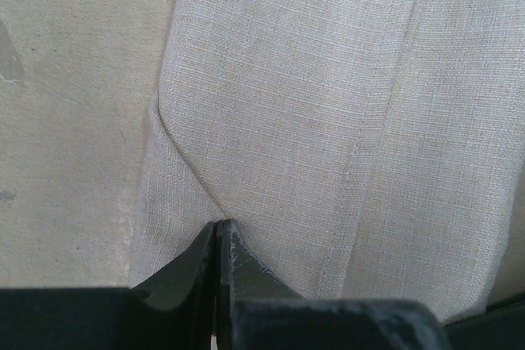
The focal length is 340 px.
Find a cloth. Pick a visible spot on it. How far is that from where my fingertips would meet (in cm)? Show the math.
Where the fingertips would meet: at (222, 228), depth: about 14.8 cm
Cloth: at (343, 105), depth: about 14.5 cm
Forward = object depth - fingertip depth = 14.5 - 14.8 = -0.3 cm
Right of the fingertips: about 5.2 cm
Down from the fingertips: about -5.3 cm
Total distance = sqrt(forward^2 + right^2 + down^2) = sqrt((-0.3)^2 + 5.2^2 + (-5.3)^2) = 7.4 cm
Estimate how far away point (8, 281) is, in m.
0.160
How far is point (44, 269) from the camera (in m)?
0.159
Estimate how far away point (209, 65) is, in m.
0.145
